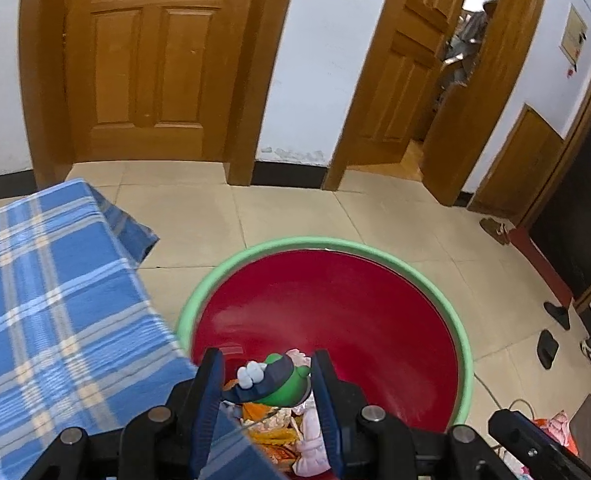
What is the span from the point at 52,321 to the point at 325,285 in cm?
26.5

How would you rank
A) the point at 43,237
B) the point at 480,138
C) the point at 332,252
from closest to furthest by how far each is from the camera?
the point at 43,237, the point at 332,252, the point at 480,138

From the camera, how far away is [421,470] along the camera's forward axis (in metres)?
0.060

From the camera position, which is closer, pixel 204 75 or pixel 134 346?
pixel 134 346

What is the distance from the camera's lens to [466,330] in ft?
3.408

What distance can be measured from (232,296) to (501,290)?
61.88 inches

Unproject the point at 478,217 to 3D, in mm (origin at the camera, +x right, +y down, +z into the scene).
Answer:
(1312, -200, 1898)

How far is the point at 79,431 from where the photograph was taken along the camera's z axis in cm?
5.3

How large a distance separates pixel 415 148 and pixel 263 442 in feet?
8.784

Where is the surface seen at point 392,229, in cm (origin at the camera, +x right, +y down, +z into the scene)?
(46.5, -6.0, 141.0)

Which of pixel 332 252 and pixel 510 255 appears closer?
pixel 332 252

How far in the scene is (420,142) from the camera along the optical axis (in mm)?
2532

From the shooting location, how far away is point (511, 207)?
2016 mm

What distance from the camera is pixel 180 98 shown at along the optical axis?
1.188 m

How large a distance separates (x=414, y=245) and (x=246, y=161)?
0.847m

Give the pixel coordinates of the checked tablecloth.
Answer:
[1, 327]

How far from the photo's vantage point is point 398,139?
1919 mm

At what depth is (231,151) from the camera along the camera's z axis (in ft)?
4.224

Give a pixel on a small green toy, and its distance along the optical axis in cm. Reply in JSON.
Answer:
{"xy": [274, 384], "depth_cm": 10.8}
